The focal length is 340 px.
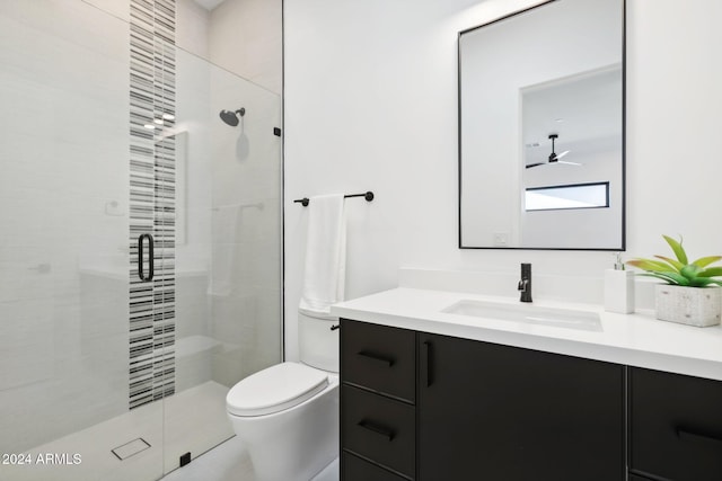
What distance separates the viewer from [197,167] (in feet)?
5.95

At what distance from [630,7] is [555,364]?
125cm

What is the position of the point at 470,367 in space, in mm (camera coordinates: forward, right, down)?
(935, 305, 354)

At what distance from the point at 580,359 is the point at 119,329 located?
1802 mm

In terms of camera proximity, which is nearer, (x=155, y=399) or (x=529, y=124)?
(x=529, y=124)

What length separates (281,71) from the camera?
216 cm

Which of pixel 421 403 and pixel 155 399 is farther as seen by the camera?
pixel 155 399

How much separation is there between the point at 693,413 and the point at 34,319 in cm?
208

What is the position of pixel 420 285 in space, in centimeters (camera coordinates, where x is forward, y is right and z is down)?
(156, 27, 21)

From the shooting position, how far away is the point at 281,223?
2145 millimetres

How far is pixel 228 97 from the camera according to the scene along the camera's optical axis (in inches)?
76.1

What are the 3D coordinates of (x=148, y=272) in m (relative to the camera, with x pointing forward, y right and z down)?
(1.60, -1.01, 0.15)

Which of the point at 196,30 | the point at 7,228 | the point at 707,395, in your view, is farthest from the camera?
the point at 196,30

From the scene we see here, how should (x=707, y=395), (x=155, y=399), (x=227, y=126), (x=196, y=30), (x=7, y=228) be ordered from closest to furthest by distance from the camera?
1. (x=707, y=395)
2. (x=7, y=228)
3. (x=155, y=399)
4. (x=227, y=126)
5. (x=196, y=30)

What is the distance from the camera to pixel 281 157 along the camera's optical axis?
7.02ft

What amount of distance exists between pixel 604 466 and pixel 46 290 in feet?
6.37

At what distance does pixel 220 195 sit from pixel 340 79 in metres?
0.93

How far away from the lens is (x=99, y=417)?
1475mm

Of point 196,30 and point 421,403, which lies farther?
point 196,30

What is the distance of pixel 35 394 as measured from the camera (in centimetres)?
134

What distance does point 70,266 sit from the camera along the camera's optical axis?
1402 millimetres

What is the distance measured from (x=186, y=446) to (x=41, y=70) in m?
1.77

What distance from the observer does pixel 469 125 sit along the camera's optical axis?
4.81 ft
